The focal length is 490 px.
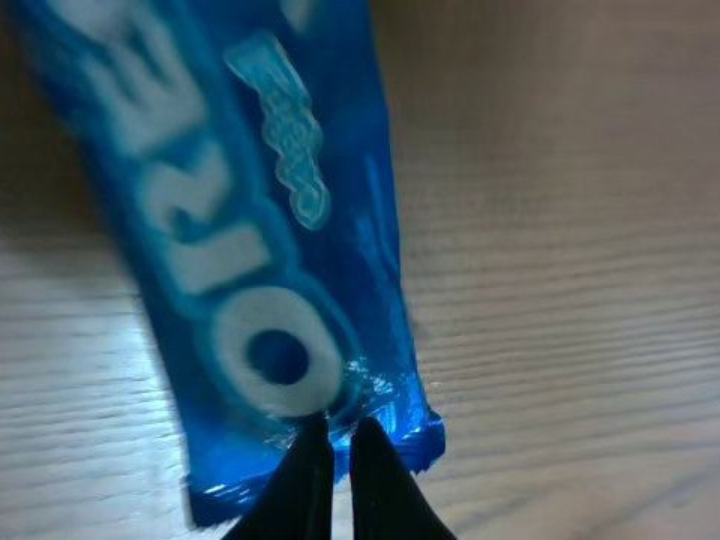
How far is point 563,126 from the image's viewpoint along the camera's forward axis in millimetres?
124

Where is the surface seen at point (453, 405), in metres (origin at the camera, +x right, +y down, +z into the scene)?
(0.029, 0.042, 0.151)

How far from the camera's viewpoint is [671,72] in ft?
0.42

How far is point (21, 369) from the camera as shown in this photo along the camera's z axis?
4.16 inches

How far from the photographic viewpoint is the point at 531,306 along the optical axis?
0.475 ft

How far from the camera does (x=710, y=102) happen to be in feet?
0.44

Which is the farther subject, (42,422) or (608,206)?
(608,206)

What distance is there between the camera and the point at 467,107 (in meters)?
0.11

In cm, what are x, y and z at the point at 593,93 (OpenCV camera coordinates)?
(5.8, -4.4, 12.3)

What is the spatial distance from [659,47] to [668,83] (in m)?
0.01

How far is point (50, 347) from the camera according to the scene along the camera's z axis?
0.347 ft

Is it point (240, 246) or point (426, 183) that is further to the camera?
point (426, 183)

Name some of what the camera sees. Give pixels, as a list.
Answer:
- blue Oreo packet [252, 255]

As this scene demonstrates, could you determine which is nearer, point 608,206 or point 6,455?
point 6,455

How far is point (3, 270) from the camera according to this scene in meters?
0.10

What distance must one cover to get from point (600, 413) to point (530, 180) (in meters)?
0.10

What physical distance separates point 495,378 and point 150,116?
0.12 m
